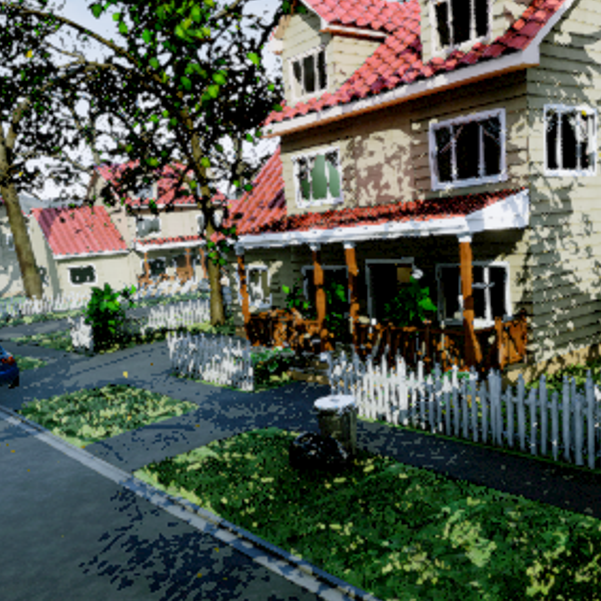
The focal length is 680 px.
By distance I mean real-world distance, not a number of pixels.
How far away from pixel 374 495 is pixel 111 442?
6.24 metres

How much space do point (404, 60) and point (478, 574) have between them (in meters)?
12.7

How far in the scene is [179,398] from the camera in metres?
15.8

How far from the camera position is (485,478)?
29.5 ft

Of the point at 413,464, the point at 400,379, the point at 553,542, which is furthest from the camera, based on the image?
the point at 400,379

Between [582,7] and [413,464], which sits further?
[582,7]

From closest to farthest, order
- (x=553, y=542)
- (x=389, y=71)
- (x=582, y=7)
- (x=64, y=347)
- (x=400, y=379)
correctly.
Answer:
(x=553, y=542)
(x=400, y=379)
(x=582, y=7)
(x=389, y=71)
(x=64, y=347)

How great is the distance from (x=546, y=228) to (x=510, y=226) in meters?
1.18

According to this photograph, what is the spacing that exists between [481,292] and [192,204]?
34186mm

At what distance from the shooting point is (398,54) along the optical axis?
16845 millimetres

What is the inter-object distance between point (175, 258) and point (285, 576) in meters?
46.6

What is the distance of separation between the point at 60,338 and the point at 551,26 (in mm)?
22159

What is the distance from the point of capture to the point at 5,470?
1198 cm

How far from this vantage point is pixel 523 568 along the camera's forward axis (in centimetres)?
660

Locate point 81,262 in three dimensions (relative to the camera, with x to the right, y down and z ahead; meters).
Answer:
(-15.22, -2.42, 49.15)

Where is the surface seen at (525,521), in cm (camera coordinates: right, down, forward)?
(264, 260, 759)

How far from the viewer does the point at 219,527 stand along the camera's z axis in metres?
8.65

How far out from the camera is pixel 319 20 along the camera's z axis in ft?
57.8

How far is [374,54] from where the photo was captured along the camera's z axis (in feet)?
58.7

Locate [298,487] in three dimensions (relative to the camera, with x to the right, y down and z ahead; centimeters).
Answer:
(-2, 268, 944)

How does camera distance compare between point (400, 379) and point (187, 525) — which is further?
point (400, 379)

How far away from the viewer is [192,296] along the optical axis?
46017 millimetres

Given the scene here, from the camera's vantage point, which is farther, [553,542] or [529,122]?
[529,122]
